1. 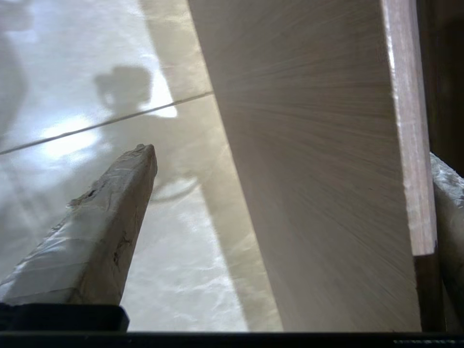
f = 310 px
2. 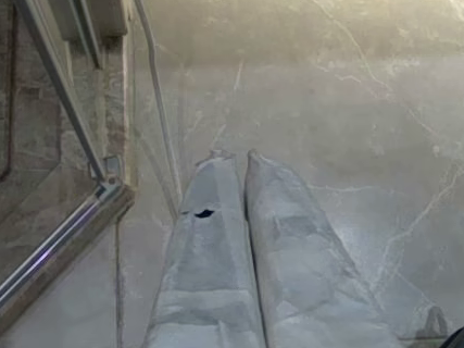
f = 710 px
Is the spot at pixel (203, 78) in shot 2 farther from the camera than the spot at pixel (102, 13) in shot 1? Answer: yes
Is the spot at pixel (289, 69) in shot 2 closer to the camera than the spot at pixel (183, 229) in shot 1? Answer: no
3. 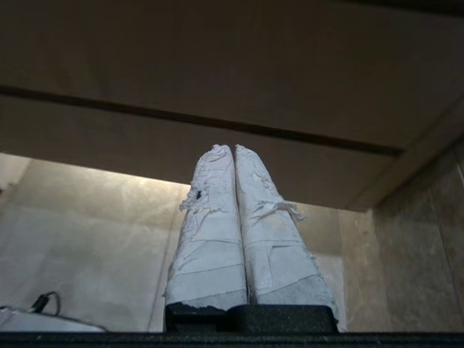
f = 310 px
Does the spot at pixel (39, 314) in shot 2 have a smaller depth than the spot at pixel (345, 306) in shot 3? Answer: yes
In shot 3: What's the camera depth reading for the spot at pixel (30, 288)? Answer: around 34.0 inches
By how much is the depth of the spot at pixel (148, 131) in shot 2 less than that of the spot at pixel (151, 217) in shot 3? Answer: 10.1 inches
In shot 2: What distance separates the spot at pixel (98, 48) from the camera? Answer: around 28.5 inches
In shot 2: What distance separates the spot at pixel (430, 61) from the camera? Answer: around 32.6 inches
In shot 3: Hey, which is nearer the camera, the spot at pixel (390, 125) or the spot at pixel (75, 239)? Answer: the spot at pixel (390, 125)
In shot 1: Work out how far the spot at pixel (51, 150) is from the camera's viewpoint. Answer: around 19.0 inches
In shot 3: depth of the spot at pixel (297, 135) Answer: around 25.5 inches
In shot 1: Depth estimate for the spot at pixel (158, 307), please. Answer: around 21.9 inches
